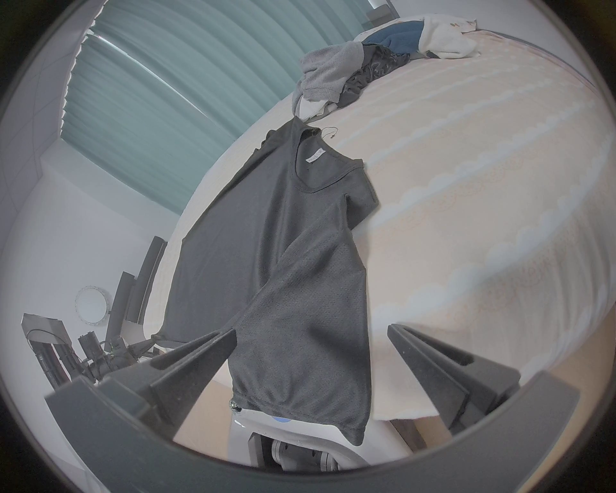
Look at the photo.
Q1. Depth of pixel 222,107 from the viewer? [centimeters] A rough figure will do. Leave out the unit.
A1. 115

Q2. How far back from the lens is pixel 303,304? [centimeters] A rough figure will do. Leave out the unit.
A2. 13

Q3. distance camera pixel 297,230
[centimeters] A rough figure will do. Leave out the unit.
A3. 19

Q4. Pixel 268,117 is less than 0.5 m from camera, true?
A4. no

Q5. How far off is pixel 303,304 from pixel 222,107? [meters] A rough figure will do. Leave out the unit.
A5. 1.84

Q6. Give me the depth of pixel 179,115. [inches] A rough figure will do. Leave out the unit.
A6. 43

